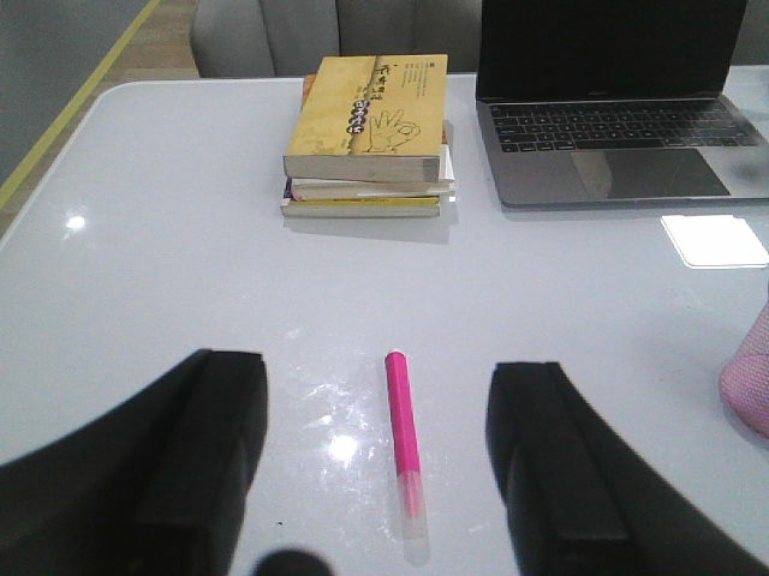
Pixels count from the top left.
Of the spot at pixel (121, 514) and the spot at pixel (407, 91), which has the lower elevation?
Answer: The spot at pixel (407, 91).
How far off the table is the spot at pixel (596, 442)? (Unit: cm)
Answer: 28 centimeters.
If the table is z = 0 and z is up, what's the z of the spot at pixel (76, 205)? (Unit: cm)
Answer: 0 centimeters.
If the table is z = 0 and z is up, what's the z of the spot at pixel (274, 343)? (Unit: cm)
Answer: 0 centimeters.
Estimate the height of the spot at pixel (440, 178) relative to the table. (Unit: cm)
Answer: 4 centimeters.
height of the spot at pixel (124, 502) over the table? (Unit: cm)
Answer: 29 centimeters.
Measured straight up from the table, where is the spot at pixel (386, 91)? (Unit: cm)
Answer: 7 centimeters.
